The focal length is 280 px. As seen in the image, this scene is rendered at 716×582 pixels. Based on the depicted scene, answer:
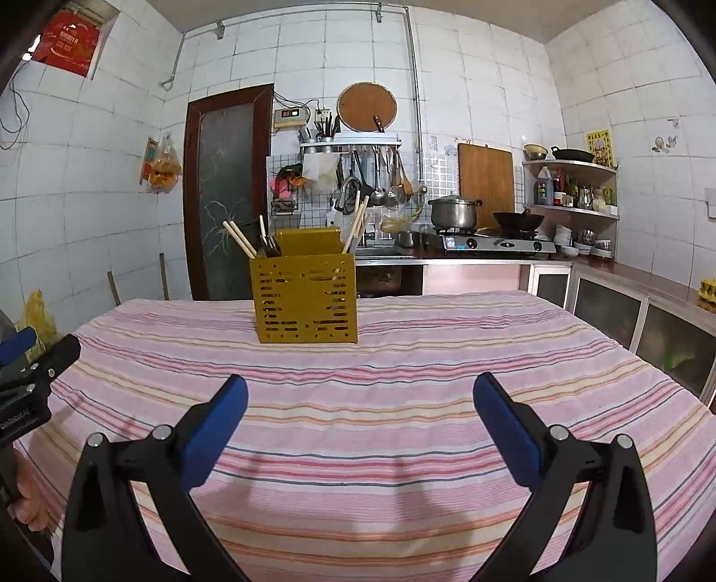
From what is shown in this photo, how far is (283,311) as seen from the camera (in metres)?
0.394

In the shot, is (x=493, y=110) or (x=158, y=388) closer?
(x=158, y=388)

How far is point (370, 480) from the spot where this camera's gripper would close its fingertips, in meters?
0.109

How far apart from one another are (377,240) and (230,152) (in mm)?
1137

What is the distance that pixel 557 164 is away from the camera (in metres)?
1.360

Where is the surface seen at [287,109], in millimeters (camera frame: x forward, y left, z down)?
(1410, 447, -1158)

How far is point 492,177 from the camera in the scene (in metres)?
1.599

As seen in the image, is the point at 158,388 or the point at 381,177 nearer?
the point at 158,388

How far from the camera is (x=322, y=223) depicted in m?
1.643

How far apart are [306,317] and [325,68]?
1.809m

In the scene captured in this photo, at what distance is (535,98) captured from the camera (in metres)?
1.453

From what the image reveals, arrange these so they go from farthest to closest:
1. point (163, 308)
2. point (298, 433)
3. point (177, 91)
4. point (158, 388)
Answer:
point (177, 91)
point (163, 308)
point (158, 388)
point (298, 433)

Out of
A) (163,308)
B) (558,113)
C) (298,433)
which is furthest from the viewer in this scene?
(558,113)

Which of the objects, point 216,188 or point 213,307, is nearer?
point 213,307

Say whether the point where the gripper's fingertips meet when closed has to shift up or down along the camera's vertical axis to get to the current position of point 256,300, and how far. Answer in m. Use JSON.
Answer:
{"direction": "up", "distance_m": 0.027}

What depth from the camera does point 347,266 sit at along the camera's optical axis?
14.94 inches

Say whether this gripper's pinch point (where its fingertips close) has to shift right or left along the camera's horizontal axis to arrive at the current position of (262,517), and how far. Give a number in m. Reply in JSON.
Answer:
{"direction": "left", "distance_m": 0.066}

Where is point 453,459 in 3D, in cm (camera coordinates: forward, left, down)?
(18.2, -7.5, 13.2)

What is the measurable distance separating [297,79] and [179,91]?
0.943 metres

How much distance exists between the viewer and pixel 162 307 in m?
0.530

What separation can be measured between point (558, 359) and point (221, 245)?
6.134 ft

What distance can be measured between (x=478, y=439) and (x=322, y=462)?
133mm

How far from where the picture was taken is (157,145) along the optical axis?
4.445 ft

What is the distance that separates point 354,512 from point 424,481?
57 mm

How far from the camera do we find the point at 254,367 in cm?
33.0

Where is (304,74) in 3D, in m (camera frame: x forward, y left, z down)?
(1.366, 0.364, -1.446)

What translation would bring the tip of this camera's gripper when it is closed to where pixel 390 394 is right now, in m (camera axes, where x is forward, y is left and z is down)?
(0.146, -0.032, 0.069)
